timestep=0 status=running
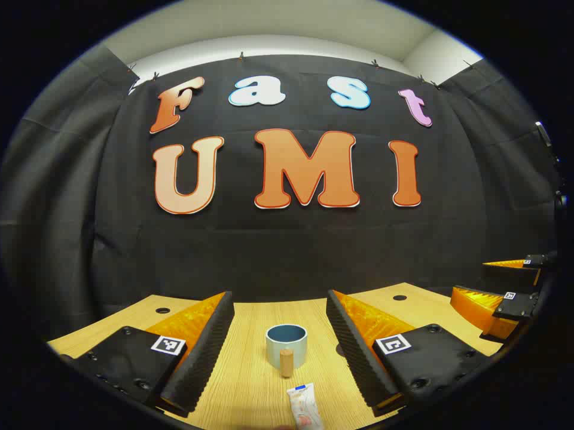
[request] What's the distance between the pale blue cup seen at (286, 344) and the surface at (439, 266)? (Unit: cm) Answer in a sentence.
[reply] The surface at (439, 266) lies at a distance from the pale blue cup seen at (286, 344) of about 90.8 centimetres.
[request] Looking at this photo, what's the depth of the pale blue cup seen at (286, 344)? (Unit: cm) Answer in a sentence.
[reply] By my estimate, the pale blue cup seen at (286, 344) is 28.4 centimetres from the camera.
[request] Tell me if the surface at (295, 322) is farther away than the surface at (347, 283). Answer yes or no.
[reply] No.
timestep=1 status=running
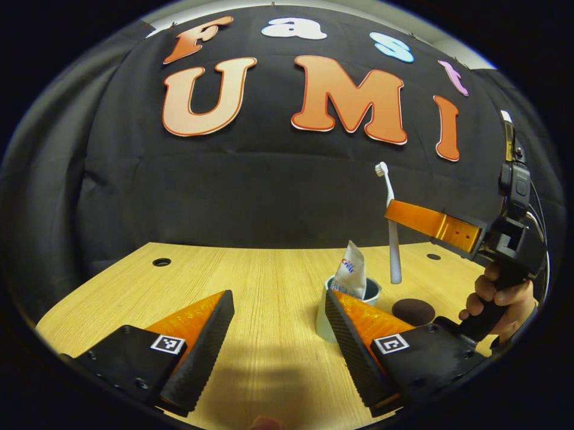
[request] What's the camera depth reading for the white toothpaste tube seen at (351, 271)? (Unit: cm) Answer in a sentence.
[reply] Looking through the camera, the white toothpaste tube seen at (351, 271) is about 20.3 centimetres away.
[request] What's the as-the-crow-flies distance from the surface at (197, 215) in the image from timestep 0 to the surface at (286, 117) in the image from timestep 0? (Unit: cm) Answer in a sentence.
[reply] Taking depth into account, the surface at (197, 215) in the image from timestep 0 and the surface at (286, 117) in the image from timestep 0 are 56.0 centimetres apart.
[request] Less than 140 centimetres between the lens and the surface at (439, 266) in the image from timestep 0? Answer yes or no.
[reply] Yes.
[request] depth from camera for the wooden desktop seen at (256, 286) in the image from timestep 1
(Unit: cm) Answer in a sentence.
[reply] The z-distance from the camera to the wooden desktop seen at (256, 286) in the image from timestep 1 is 41.1 centimetres.
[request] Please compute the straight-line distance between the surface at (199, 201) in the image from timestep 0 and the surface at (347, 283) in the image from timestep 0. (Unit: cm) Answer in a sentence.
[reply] distance from the surface at (199, 201) in the image from timestep 0 to the surface at (347, 283) in the image from timestep 0 is roughly 67.8 centimetres
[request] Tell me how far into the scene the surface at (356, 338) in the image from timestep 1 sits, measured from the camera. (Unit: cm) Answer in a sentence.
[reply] The surface at (356, 338) in the image from timestep 1 is at a depth of 7.7 centimetres.
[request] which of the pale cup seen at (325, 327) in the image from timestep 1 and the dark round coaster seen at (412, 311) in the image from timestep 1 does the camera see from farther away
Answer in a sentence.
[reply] From the camera's viewpoint, the farther of the pale cup seen at (325, 327) in the image from timestep 1 and the dark round coaster seen at (412, 311) in the image from timestep 1 is the dark round coaster.
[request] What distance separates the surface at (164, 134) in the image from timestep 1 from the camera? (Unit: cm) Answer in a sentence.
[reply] The surface at (164, 134) in the image from timestep 1 appears at a camera distance of 46.9 centimetres.
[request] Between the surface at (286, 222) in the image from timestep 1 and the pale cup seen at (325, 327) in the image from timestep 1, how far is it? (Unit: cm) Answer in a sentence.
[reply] A string stretched from the pale cup seen at (325, 327) in the image from timestep 1 to the surface at (286, 222) in the image from timestep 1 would measure 39.0 centimetres.
